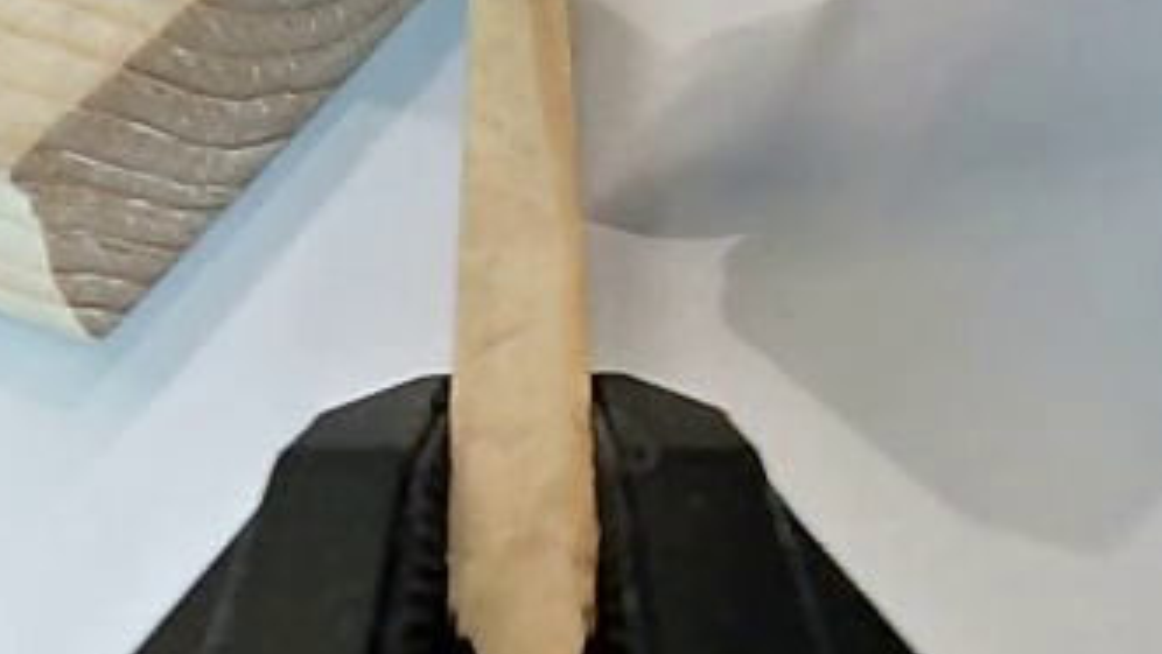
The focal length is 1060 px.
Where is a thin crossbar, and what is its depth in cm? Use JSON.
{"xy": [512, 180], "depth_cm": 9.8}
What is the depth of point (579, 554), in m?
0.075
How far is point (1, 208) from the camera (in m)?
0.115
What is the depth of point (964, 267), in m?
0.126
